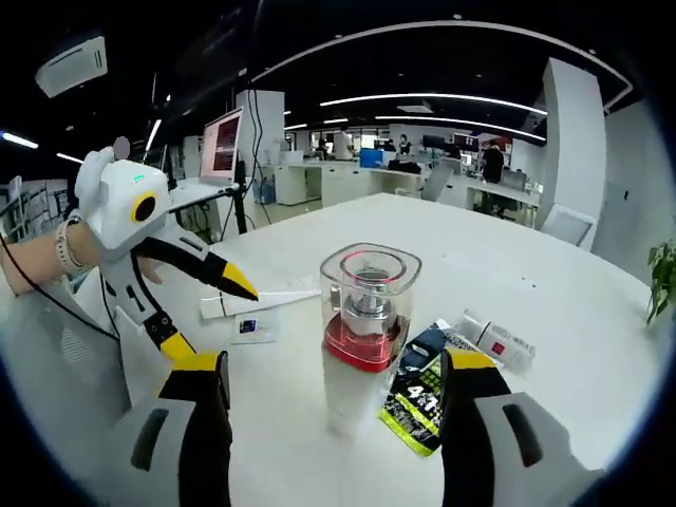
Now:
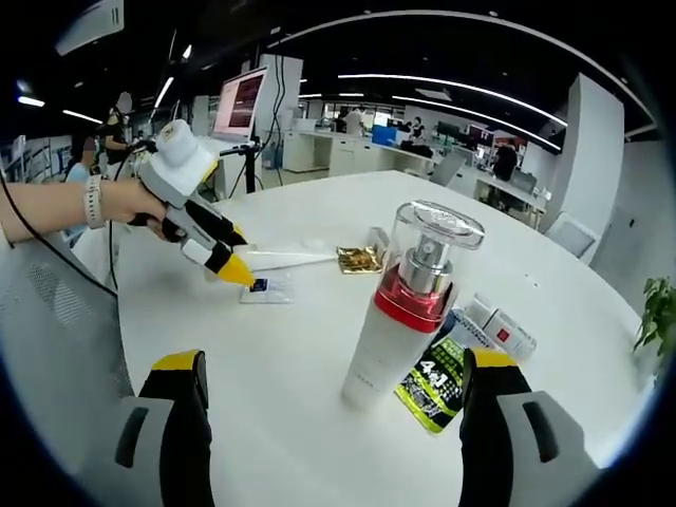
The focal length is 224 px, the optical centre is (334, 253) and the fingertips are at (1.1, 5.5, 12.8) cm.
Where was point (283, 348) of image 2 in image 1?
[272, 385]
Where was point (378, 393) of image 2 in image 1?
[355, 422]
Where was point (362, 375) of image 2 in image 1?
[336, 409]
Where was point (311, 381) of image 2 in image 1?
[298, 414]
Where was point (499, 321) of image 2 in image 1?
[491, 335]
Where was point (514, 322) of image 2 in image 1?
[509, 333]
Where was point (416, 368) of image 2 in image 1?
[403, 394]
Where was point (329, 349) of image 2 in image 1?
[316, 383]
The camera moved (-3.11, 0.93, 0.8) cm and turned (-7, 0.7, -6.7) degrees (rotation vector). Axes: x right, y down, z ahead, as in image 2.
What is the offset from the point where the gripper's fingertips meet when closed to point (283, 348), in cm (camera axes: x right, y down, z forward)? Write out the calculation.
In image 1: (272, 385)
Lens distortion: too large to triangulate
Depth by eye ≈ 20.6 cm
Right of the camera ≈ -5.1 cm
Down from the camera ≈ 9.5 cm
Offset = (right, down, depth) - fingertips = (-5.1, 9.5, 20.6) - (1.1, 5.5, 12.8) = (-6.2, 4.0, 7.8) cm
Would closing now pinch that exact spot? no
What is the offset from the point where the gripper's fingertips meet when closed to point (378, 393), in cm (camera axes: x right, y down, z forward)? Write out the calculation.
In image 1: (355, 422)
Lens distortion: too large to triangulate
Depth by eye ≈ 13.5 cm
Right of the camera ≈ 3.1 cm
Down from the camera ≈ 10.0 cm
Offset = (right, down, depth) - fingertips = (3.1, 10.0, 13.5) - (1.1, 5.5, 12.8) = (2.0, 4.5, 0.7) cm
Would closing now pinch that exact spot? no
